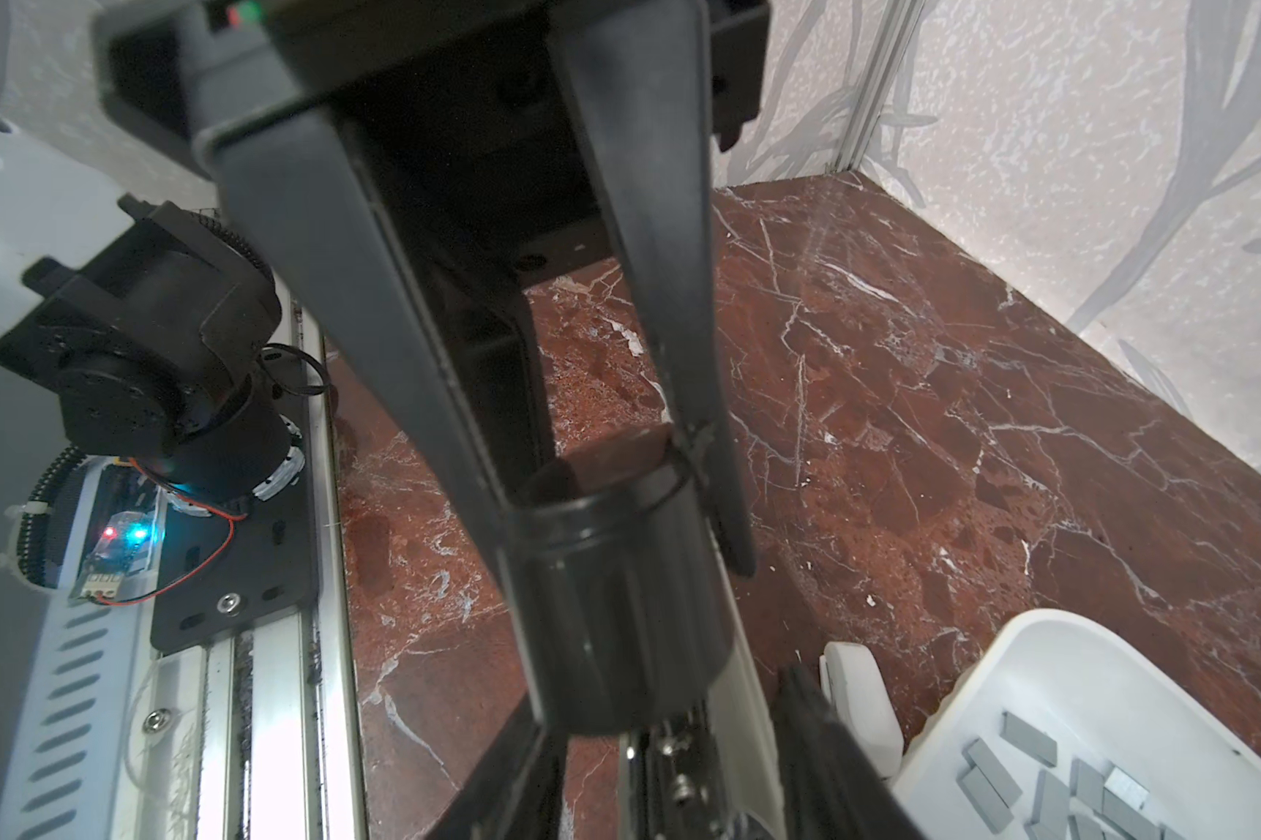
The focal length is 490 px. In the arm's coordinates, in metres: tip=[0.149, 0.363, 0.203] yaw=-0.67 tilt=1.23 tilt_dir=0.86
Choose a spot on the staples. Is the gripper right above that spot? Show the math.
Staples: pixel (1075, 790)
Going straight down, the gripper lands at: (660, 687)
Error right in the image: about 0.244 m
Error up in the image: about 0.011 m (measured parallel to the ground, though from here the point appears below the landing spot)
Image right, in the arm's axes = (cos(yaw), sin(yaw)) = (cos(-0.67), sin(-0.67)) = (0.784, -0.621)
Image up, in the arm's axes = (-sin(yaw), cos(yaw)) = (0.621, 0.784)
Move = error right * image right + error up * image up = 0.244 * (0.784, -0.621) + 0.011 * (0.621, 0.784) = (0.198, -0.143) m
Goal = tip + move = (0.149, 0.363) + (0.198, -0.143) = (0.347, 0.220) m
Length of the move = sqrt(0.198^2 + (-0.143)^2) = 0.244 m
Lined up (within 0.02 m)? 0.244 >= 0.02, so no
